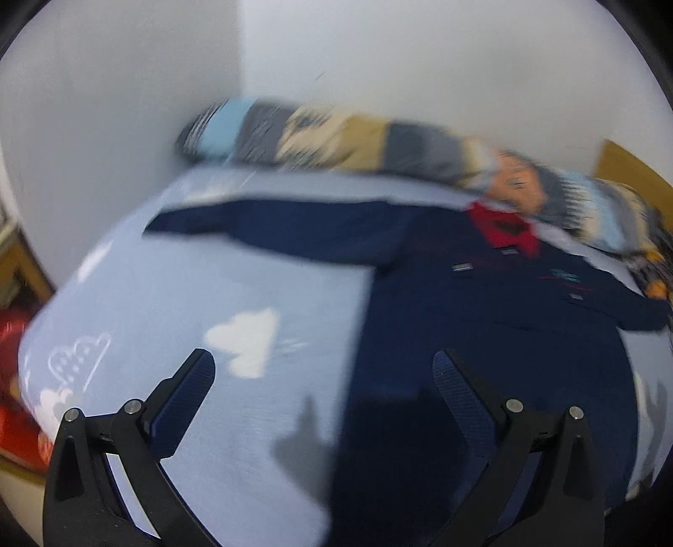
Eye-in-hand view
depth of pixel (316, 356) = 27 cm.
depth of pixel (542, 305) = 30 cm.
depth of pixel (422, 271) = 36 cm.
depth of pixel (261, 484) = 17 cm.
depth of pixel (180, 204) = 54 cm.
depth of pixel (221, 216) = 46 cm.
